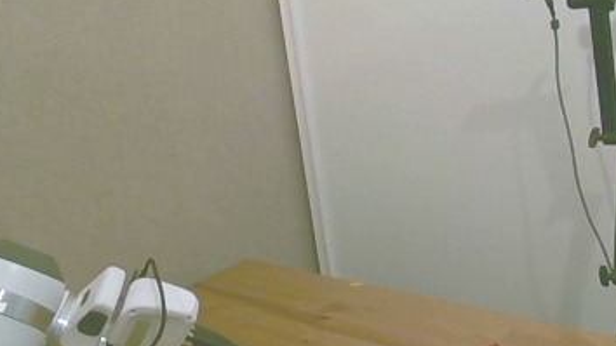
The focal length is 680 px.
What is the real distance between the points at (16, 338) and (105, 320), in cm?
9.9
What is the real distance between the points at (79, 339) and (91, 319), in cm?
2.8
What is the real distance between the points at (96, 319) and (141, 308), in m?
0.044
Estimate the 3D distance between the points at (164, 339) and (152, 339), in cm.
1.3
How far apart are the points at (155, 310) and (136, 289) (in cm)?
3.2
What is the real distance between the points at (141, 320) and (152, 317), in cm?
1.4
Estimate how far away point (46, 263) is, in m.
0.628
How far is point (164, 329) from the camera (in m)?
0.710
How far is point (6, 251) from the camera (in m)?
0.611
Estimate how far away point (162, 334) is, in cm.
71.4
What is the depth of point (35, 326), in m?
0.610
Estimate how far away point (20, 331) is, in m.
0.596
